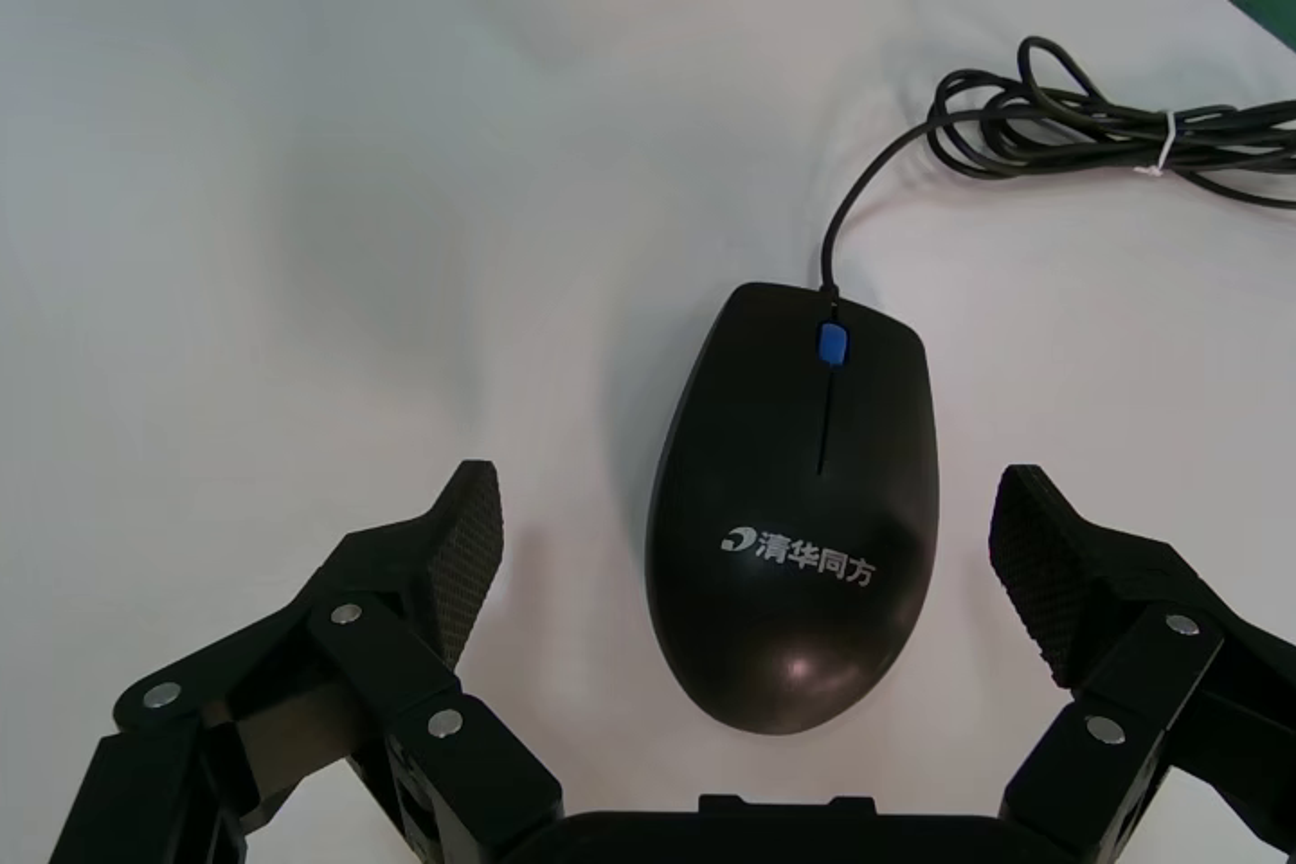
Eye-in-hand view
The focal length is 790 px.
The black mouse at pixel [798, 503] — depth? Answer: 16.3 centimetres
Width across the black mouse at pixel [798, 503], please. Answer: 6.1 centimetres
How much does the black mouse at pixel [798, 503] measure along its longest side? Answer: 10.7 centimetres
